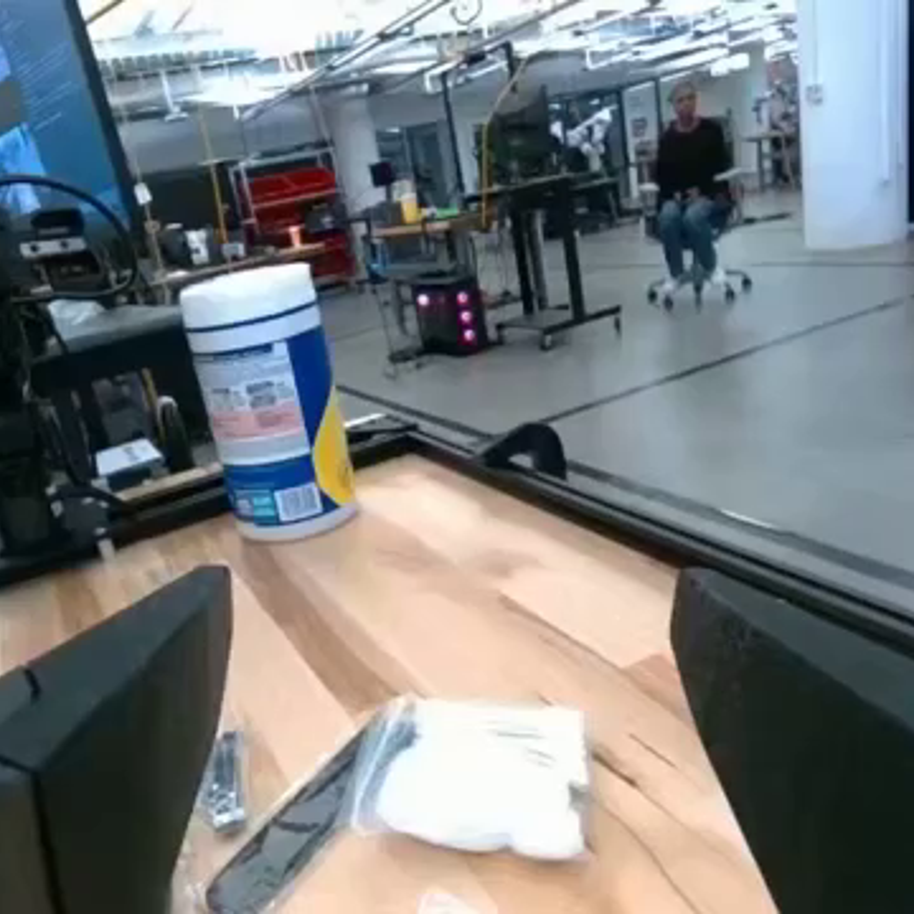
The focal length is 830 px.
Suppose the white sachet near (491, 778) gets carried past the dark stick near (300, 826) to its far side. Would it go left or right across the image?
left

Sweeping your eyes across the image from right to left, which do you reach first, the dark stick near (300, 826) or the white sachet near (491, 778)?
the white sachet

